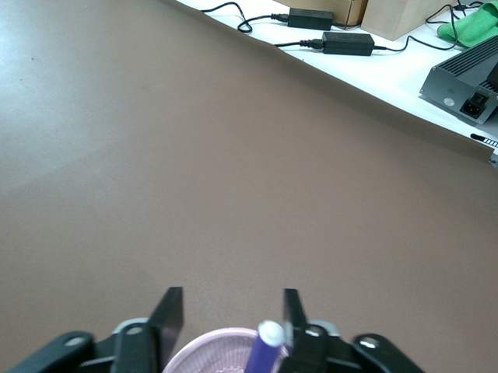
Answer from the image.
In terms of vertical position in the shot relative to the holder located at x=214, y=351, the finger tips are further up.
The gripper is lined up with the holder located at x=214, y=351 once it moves 2.0 cm to the left and 7.6 cm down.
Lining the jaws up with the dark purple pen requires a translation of 1.8 cm to the right and 1.5 cm down.
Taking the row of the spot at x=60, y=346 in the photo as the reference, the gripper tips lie above it.
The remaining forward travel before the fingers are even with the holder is 7.3 cm.
